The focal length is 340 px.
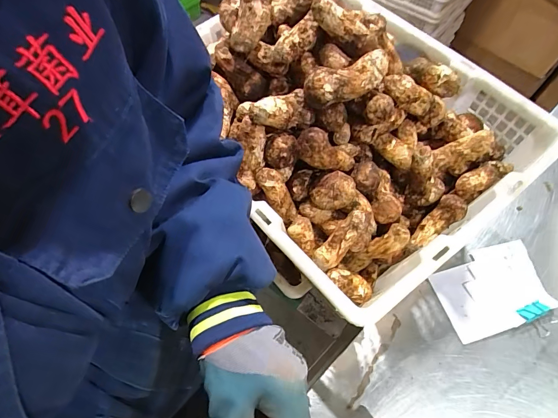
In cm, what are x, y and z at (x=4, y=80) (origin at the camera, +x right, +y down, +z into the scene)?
(-10.3, -4.8, 12.7)

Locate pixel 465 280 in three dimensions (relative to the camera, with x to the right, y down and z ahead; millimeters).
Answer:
(290, 111, 526)

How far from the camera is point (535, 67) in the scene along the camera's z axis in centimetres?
139.0

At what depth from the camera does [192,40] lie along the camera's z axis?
26.9 cm

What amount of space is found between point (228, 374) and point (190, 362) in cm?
22.0

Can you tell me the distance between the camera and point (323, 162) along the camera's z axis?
0.394 m

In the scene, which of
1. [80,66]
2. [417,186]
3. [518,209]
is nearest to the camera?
[80,66]

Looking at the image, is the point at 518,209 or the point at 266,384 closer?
the point at 266,384

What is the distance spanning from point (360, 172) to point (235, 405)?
0.285 m

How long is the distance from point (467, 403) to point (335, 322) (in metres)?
0.361

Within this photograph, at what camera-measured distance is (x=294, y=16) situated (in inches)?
17.28

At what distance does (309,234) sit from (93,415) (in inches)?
11.13

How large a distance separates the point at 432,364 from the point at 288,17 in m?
0.510

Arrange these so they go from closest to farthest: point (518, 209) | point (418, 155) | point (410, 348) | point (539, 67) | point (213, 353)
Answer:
point (213, 353)
point (418, 155)
point (410, 348)
point (518, 209)
point (539, 67)

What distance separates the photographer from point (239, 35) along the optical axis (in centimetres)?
41.3

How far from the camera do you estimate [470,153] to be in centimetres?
42.4

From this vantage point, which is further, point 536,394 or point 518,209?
point 518,209

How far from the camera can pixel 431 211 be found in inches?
17.06

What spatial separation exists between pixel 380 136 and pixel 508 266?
0.317 metres

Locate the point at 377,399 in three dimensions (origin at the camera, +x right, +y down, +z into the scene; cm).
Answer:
(13.5, 25.9, 45.5)

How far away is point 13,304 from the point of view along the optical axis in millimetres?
135

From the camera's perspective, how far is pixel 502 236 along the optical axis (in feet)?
1.865
